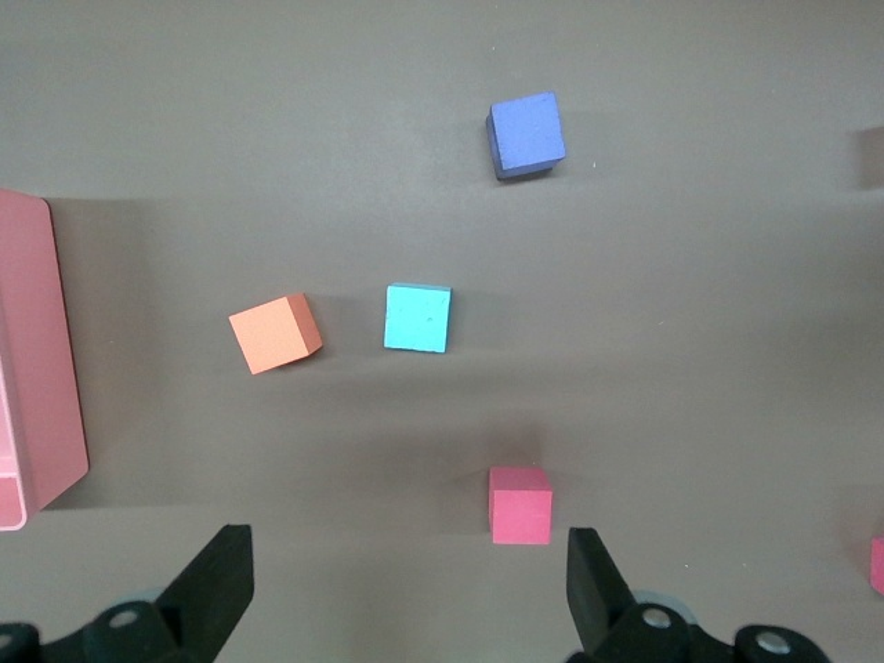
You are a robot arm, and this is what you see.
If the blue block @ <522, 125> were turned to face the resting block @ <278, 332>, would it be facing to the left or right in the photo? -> left
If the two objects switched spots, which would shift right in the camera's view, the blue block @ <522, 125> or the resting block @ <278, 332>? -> the resting block
